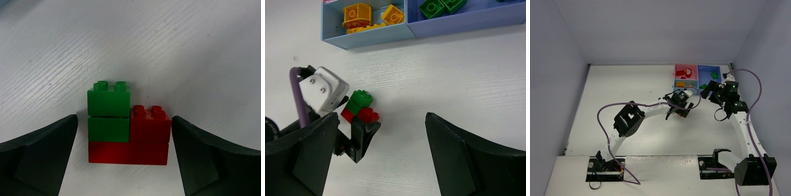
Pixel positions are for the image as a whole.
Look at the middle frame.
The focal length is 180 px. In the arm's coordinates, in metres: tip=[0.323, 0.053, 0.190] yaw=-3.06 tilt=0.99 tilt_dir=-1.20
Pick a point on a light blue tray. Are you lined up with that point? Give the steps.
Light blue tray: at (368, 40)
Going straight down, the gripper lands at: (426, 109)
Error right in the image: about -0.099 m
Error up in the image: about 0.131 m
Image right, in the arm's axes = (cos(yaw), sin(yaw)) = (cos(-3.06), sin(-3.06)) = (-0.997, -0.082)
Image up, in the arm's axes = (-sin(yaw), cos(yaw)) = (0.082, -0.997)
Move = error right * image right + error up * image up = -0.099 * (-0.997, -0.082) + 0.131 * (0.082, -0.997) = (0.109, -0.122) m
Target = tip + move = (0.323, 0.053) + (0.109, -0.122) = (0.432, -0.069) m
Length of the move = sqrt(0.109^2 + (-0.122)^2) = 0.164 m
Lined up (within 0.02 m)? 0.164 >= 0.02, so no
